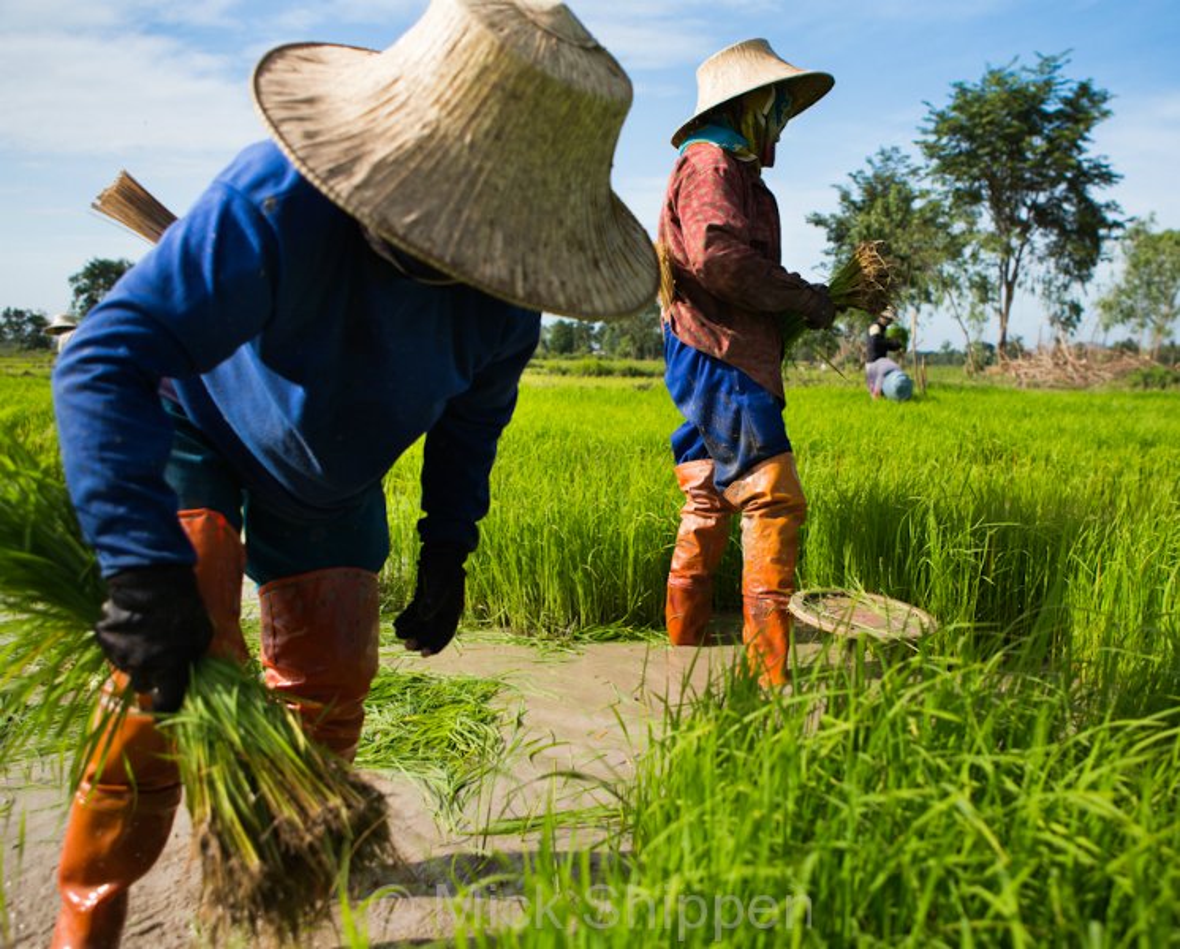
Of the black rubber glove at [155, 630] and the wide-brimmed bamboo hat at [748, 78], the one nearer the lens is the black rubber glove.
